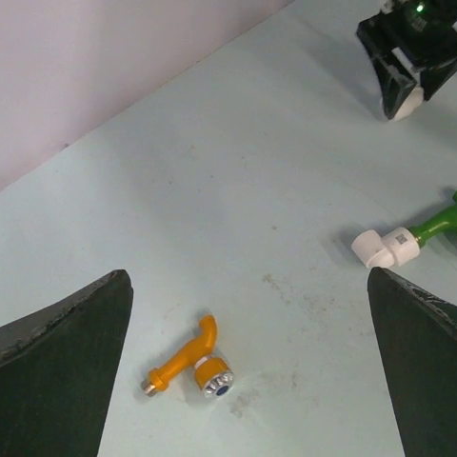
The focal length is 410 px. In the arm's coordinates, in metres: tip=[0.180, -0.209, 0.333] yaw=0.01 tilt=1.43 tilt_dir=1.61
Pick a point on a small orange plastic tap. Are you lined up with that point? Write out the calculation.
Small orange plastic tap: at (182, 359)
Where the gripper would land if lowered vertically: (319, 405)
Gap right in the picture ≈ -0.148 m
Gap up in the picture ≈ 0.050 m
Picture right, in the arm's axes = (cos(yaw), sin(yaw)) = (cos(0.01), sin(0.01)) = (1.000, 0.010)
Picture up, in the arm's axes = (-sin(yaw), cos(yaw)) = (-0.010, 1.000)
Move = gap right · picture right + gap up · picture up = -0.148 · (1.000, 0.010) + 0.050 · (-0.010, 1.000) = (-0.148, 0.049) m
Target = tip + move = (0.180, -0.209) + (-0.148, 0.049) = (0.032, -0.160) m
Distance to move = √((-0.148)² + 0.049²) = 0.156 m
Lined up (within 0.02 m)? 0.156 ≥ 0.02, so no
